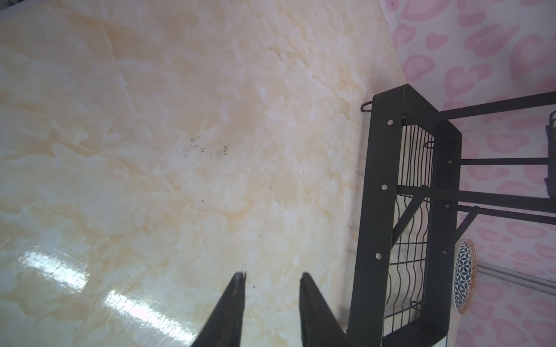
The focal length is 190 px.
Prompt: What's the camera depth reading for the point at column 168, row 158? No need to be exact.
Response: 19 cm

Prompt: The point at column 494, row 183 vs the point at column 409, row 45: is the first one nearer the camera?
Response: no

Prompt: Which is nearest the camera out of the point at column 75, row 247 and the point at column 266, row 209?
Response: the point at column 75, row 247

Prompt: how far the point at column 134, row 64 from the point at column 168, row 158
No need to be exact.
Response: 8 cm

Prompt: Find the distance between the point at column 134, row 64 and the camera. No need to be exact.
Response: 18 cm

Prompt: Compute the depth of the point at column 55, row 317 in camera coordinates. No need to be exact.
Response: 15 cm

